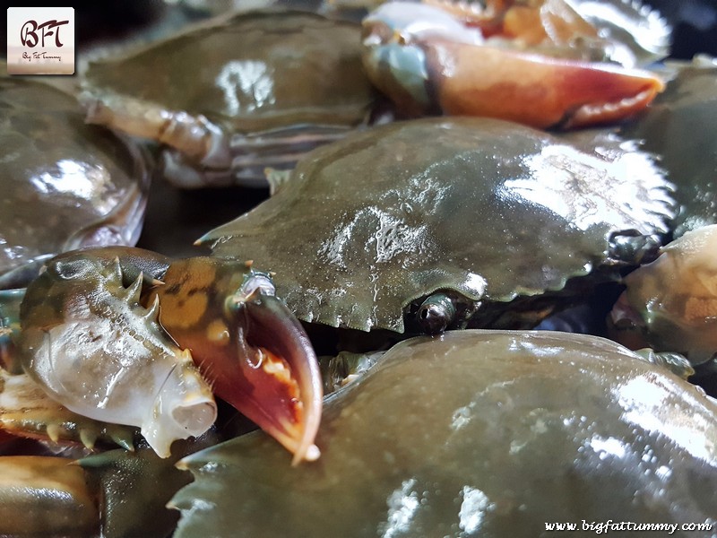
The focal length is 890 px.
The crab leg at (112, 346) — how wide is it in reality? 3.5 cm
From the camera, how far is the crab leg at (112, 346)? 17.4 cm
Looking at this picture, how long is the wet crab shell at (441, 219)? 11.6 cm
